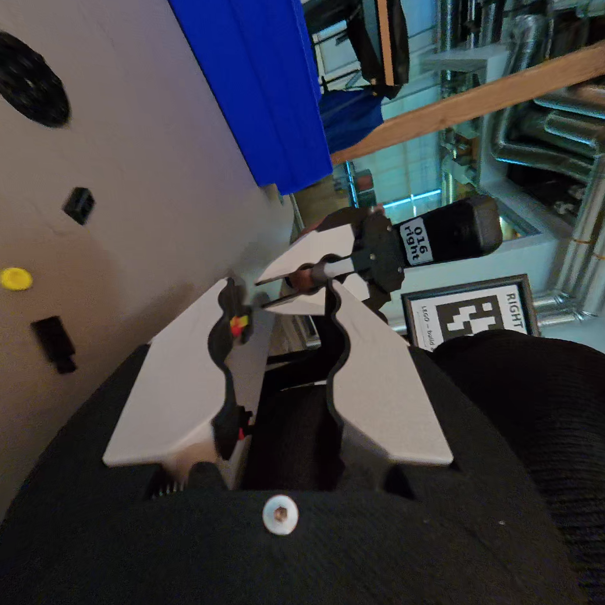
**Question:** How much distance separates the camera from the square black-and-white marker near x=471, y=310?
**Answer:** 83.6 centimetres

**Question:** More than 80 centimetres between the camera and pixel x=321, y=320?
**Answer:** no

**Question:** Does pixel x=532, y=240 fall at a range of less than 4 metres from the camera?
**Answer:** yes

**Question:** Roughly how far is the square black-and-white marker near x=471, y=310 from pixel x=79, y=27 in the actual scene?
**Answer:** 90.5 centimetres

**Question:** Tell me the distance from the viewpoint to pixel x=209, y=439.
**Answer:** 6.5 centimetres

